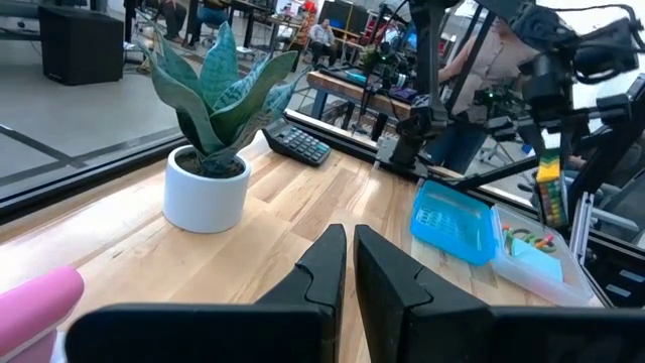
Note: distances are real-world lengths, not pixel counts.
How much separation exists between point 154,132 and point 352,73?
4.927ft

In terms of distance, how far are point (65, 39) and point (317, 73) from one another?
2.11 metres

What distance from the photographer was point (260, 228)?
1.434 ft

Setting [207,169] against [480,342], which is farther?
[207,169]

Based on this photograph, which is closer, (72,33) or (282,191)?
(282,191)

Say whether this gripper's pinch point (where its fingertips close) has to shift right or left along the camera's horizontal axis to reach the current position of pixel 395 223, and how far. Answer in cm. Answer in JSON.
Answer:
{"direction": "right", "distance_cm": 11.2}

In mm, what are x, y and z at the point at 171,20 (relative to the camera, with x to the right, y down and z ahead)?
(-1956, -2098, 4137)

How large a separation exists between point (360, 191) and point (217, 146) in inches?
13.26

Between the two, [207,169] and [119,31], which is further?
[119,31]

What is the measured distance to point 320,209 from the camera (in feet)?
1.74

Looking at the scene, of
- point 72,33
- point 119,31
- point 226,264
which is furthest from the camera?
point 119,31

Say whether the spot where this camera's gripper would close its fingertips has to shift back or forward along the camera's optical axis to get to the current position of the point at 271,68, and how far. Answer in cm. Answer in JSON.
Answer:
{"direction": "forward", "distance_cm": 18.1}

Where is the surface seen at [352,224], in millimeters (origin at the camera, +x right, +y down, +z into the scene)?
(43, 62, 518)

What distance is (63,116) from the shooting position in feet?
7.28

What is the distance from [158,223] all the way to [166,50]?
0.20 meters

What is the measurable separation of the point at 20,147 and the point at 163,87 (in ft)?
7.01

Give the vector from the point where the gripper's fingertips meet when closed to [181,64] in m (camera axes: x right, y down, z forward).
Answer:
(-0.146, -0.134, 0.199)

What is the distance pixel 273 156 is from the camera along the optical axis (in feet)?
2.16

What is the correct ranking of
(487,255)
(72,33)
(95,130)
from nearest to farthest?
(487,255) < (95,130) < (72,33)

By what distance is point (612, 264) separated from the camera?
705 mm

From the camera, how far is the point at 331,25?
14.047 ft

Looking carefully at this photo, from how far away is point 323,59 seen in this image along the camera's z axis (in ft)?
14.62

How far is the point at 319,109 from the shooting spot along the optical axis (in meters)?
1.94

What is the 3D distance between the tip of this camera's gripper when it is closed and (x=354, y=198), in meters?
0.49

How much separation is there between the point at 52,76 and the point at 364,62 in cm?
253.3

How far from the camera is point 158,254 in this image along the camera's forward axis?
345 mm

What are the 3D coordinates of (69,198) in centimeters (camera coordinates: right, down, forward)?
(-29.8, 1.5, 37.6)
